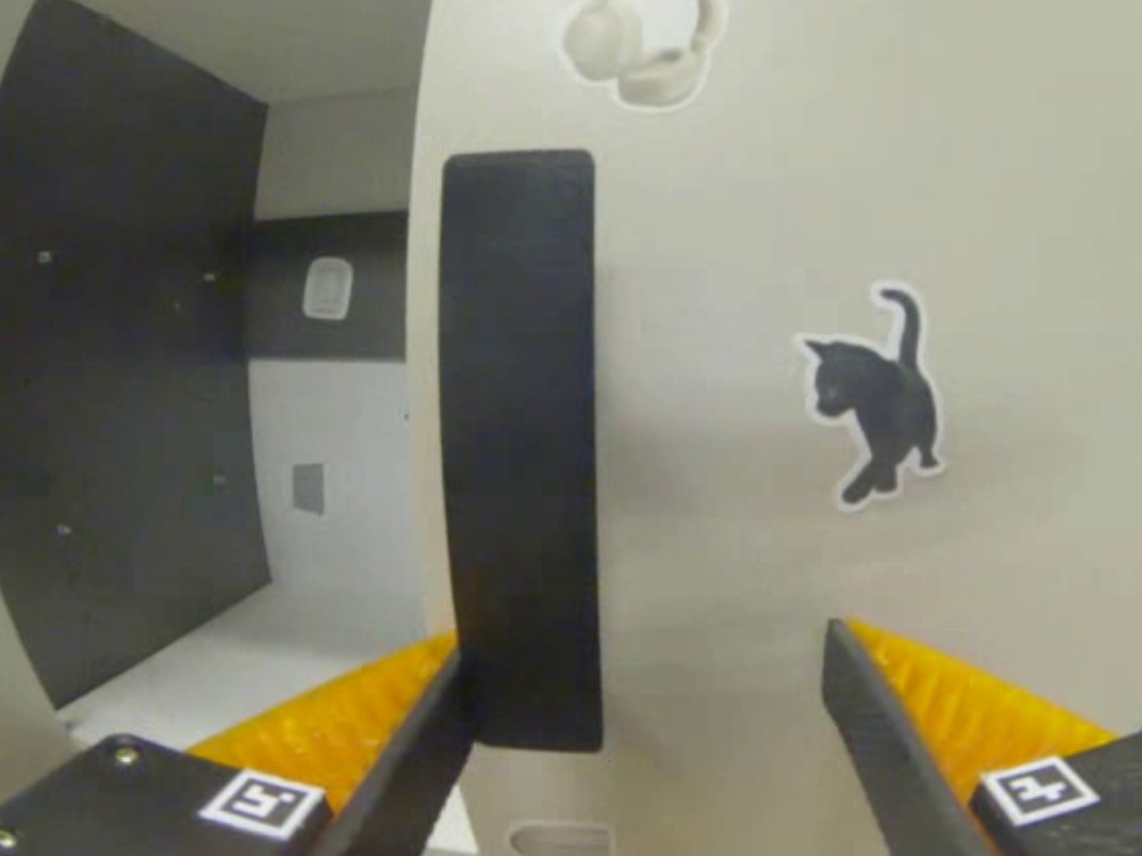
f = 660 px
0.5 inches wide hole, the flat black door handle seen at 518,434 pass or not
no
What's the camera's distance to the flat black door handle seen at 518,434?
12.1 centimeters
